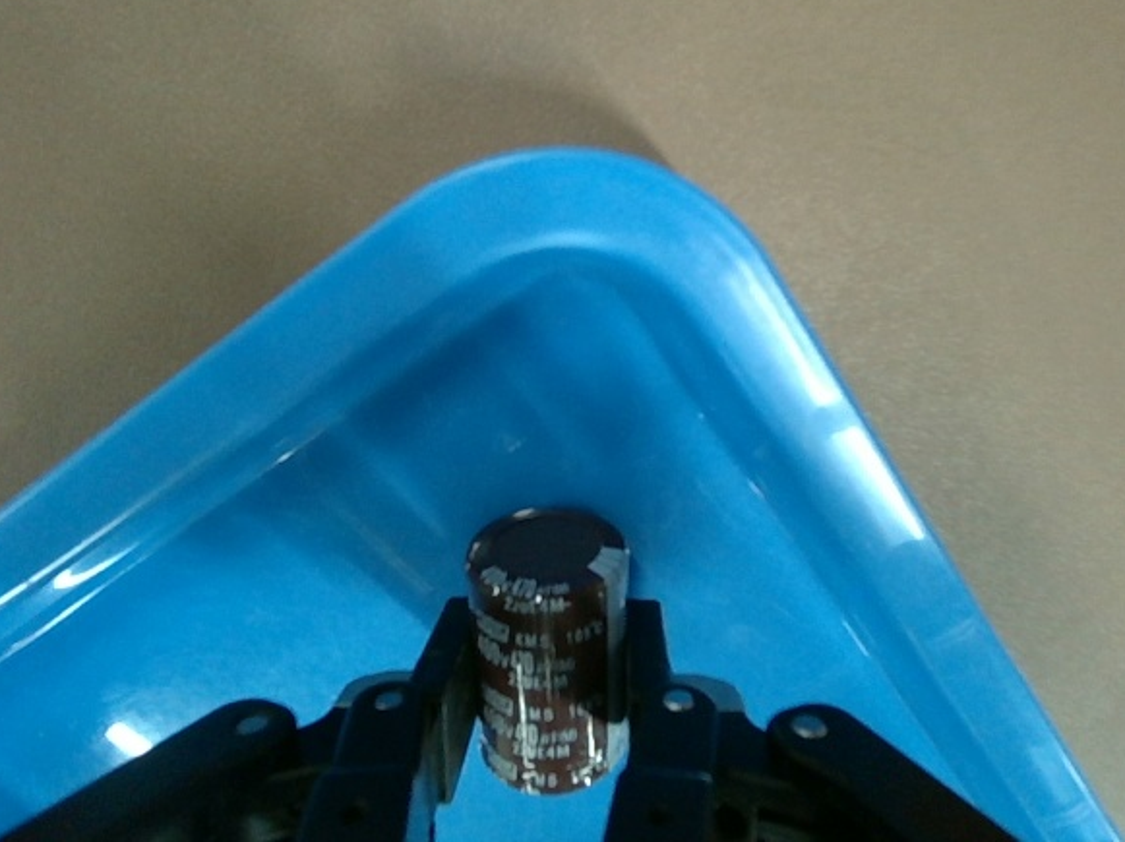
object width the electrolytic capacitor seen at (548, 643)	0.027 metres.
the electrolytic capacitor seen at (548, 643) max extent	0.053 metres.
